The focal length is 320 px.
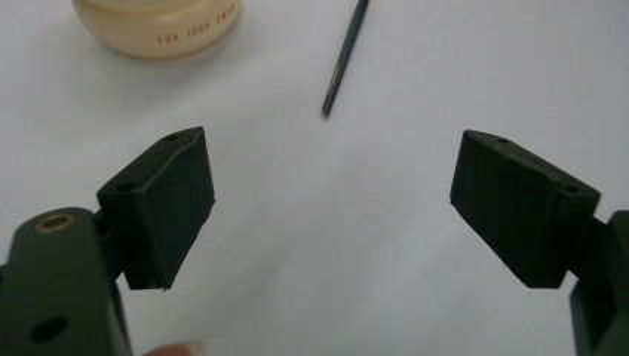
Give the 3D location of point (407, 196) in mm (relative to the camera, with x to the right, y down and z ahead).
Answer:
(49, 10, 171)

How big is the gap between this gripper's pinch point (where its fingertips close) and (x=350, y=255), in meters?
0.07

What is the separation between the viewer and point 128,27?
17.6 cm

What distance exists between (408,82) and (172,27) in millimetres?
145

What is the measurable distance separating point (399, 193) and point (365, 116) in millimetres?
52

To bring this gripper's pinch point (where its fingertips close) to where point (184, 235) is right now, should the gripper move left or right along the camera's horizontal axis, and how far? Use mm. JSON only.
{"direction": "left", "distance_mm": 39}

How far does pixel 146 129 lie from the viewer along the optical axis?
18.1 centimetres

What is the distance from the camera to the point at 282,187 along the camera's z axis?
16.9 cm

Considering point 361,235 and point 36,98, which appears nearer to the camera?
point 361,235

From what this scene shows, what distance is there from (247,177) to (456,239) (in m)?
0.11

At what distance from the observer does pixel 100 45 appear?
8.17 inches

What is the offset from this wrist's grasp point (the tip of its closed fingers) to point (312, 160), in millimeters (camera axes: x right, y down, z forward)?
(-6, -5, 69)

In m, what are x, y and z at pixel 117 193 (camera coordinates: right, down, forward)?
(-0.041, 0.003, 0.067)

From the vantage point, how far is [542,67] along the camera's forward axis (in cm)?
22.1

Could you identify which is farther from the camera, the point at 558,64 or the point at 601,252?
the point at 558,64

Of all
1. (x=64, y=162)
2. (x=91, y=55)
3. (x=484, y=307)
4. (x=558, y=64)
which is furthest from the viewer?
(x=558, y=64)

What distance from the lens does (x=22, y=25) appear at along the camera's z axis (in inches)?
8.31

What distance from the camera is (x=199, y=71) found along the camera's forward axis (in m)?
0.20

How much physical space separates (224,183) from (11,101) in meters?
0.14

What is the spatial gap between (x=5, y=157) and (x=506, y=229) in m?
0.23

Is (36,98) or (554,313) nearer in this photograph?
(554,313)

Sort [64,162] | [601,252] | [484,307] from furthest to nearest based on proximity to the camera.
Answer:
1. [64,162]
2. [484,307]
3. [601,252]

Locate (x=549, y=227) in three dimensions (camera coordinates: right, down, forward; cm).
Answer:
(5.3, 1.1, 7.1)

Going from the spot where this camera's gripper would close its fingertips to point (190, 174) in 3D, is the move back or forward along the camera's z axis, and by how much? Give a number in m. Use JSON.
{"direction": "back", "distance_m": 0.018}

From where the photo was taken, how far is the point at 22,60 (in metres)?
0.20

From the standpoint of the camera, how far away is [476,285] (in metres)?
0.15

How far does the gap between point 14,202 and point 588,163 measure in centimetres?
31.1
